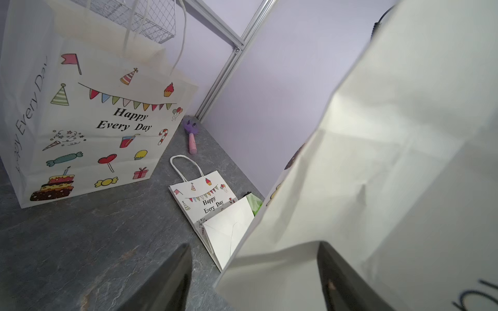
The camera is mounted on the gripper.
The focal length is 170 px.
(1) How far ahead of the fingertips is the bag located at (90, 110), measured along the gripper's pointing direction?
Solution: Approximately 184 mm.
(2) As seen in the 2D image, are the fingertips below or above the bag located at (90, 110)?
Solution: Below.
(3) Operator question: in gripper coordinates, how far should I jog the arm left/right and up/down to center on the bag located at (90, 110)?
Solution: Left: 228 mm, up: 27 mm.
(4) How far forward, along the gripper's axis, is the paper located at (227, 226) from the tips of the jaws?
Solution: Approximately 285 mm.
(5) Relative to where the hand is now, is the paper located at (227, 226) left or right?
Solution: Left.
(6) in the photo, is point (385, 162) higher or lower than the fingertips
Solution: Higher.
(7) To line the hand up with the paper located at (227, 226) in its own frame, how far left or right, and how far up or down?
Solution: Left: 66 mm, down: 299 mm.
